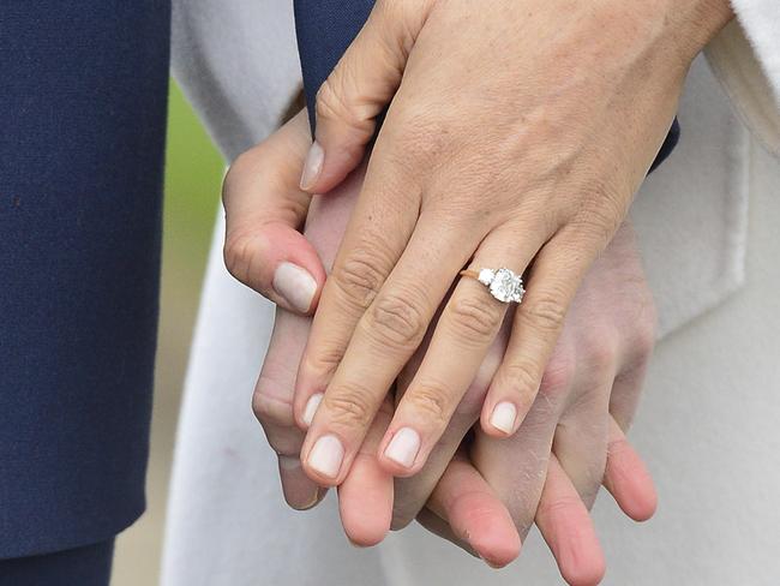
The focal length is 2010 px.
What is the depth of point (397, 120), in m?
0.581
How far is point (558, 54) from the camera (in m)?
0.577
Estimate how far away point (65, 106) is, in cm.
60.0
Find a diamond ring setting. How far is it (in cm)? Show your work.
Location: (499, 283)
Edges: (462, 270), (525, 293)
Apparent size = √((525 - 462)² + (293 - 270)²) = 67 px
Physical size ≈ 1.9 cm
Distance = focal length × physical size / apparent size = 2010 × 1.9 / 67 = 57.0 cm
